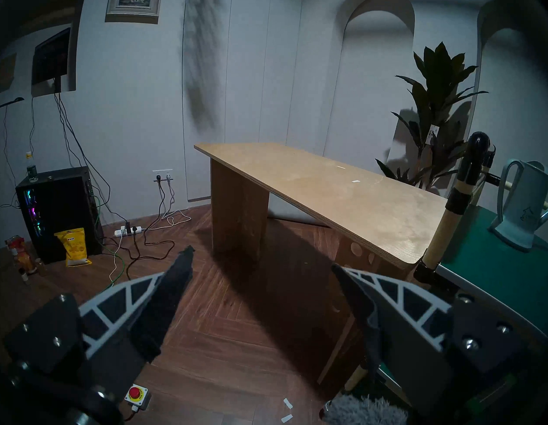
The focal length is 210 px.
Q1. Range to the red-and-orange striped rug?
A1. Not in this picture

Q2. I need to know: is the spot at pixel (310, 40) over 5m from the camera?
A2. No

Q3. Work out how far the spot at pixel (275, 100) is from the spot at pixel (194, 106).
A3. 0.89m

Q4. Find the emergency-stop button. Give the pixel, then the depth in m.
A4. (136, 395), 0.61m

